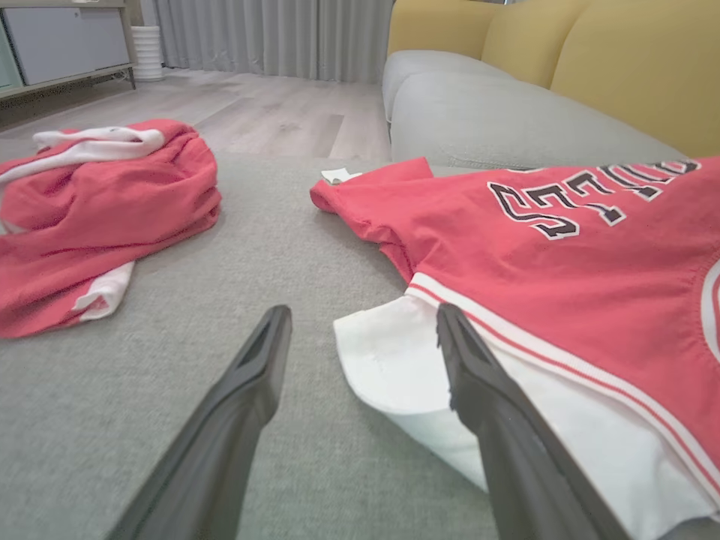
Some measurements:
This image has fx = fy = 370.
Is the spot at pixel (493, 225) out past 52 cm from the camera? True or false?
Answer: False.
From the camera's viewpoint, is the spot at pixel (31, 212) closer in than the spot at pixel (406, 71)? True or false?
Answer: True.
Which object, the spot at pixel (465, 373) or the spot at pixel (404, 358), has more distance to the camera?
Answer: spot at pixel (404, 358)
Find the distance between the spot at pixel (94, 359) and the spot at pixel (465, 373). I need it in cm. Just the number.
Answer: 17.7
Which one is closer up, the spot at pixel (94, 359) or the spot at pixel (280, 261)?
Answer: spot at pixel (94, 359)
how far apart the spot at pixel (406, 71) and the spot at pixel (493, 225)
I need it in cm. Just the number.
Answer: 169.4
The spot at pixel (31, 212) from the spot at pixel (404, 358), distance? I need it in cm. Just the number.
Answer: 22.4
